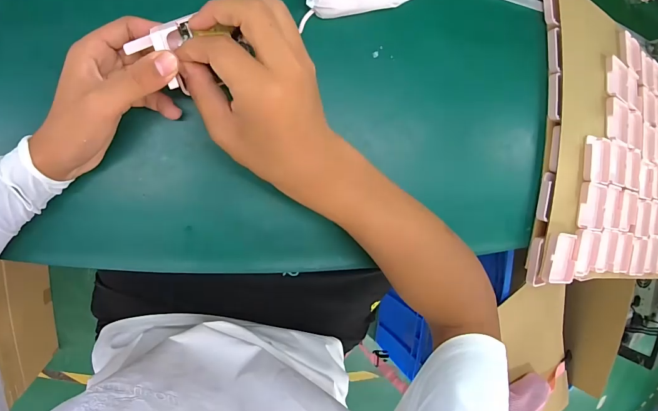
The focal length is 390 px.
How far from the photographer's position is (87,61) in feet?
0.71

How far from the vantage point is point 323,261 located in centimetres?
37.1

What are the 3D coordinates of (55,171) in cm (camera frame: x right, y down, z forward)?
(-19.2, -2.1, 22.2)

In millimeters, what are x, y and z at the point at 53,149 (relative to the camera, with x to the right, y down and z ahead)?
(-188, -36, 214)

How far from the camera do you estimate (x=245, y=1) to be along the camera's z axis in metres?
0.21

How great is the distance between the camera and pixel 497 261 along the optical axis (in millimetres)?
724

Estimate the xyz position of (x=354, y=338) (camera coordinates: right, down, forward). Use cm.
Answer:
(4.8, 20.4, 57.2)

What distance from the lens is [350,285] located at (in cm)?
53.3

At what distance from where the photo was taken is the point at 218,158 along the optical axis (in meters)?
0.33

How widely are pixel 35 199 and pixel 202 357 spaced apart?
0.23 m

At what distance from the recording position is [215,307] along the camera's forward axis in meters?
0.49

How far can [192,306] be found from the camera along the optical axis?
0.49m

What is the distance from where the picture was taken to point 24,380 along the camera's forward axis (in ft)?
2.30

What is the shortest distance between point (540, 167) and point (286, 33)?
0.38 m
